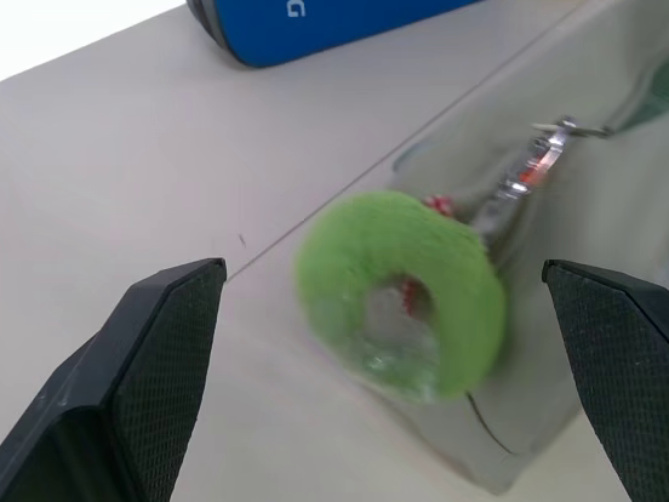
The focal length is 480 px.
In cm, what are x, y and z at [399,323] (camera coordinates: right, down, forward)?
(1.9, 2.1, 14.1)

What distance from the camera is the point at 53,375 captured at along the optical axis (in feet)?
0.216

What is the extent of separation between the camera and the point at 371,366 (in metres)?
0.147

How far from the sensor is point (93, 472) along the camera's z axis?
0.060 metres

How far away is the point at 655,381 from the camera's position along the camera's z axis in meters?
0.067

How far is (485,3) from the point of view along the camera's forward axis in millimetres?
536

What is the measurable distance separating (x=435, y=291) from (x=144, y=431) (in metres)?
0.089

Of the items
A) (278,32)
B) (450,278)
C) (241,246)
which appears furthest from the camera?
(278,32)

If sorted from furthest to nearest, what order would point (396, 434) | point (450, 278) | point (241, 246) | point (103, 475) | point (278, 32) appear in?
1. point (278, 32)
2. point (241, 246)
3. point (396, 434)
4. point (450, 278)
5. point (103, 475)

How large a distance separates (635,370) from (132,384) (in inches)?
2.83

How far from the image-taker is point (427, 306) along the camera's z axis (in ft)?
0.451

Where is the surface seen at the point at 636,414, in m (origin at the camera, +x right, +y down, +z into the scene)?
(0.045, 0.024, 0.070)

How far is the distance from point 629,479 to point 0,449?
0.281 feet

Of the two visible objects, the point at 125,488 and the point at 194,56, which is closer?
the point at 125,488

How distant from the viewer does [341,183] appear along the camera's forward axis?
1.141 ft

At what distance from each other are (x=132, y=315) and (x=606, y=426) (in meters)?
0.077

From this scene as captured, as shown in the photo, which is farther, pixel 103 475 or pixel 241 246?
pixel 241 246

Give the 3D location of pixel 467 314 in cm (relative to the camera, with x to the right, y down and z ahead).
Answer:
(3.7, 1.8, 13.4)

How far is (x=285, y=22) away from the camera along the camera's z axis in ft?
1.431

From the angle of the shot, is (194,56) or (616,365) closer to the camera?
(616,365)

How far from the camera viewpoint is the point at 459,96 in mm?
415

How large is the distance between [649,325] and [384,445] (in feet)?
0.575

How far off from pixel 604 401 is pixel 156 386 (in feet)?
0.233
